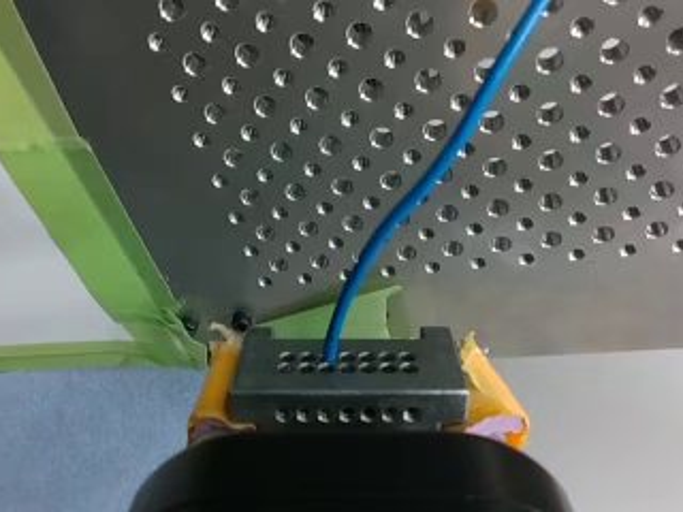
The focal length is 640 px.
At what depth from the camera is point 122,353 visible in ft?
1.231

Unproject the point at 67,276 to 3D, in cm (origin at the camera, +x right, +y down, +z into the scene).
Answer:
(-14.0, 1.0, 32.7)

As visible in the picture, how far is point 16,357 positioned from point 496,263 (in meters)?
0.292

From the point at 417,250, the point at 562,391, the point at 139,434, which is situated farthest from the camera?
the point at 139,434

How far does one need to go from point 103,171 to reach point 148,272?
0.199ft

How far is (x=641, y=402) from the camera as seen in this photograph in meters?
0.351

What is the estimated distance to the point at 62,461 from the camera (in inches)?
17.51

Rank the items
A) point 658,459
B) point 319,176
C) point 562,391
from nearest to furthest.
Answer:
point 319,176 → point 562,391 → point 658,459

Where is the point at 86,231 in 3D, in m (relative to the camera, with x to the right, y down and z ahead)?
(-0.119, -0.011, 0.300)

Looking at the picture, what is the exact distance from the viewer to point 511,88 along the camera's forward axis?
0.745 ft

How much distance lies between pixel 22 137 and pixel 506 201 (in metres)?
0.200

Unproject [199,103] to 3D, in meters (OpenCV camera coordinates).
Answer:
(-0.054, -0.058, 0.244)

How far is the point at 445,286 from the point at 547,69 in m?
0.111

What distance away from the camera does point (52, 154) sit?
0.271 meters

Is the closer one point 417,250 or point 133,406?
point 417,250

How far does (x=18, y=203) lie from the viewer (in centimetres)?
29.4

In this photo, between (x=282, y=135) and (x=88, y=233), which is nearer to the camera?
(x=282, y=135)

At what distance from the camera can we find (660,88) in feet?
0.725

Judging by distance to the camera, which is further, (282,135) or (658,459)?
(658,459)

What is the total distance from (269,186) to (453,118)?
8.0 centimetres

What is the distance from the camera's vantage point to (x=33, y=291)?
33.9 cm

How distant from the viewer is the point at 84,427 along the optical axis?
1.401ft

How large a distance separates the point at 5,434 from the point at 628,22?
0.435 metres
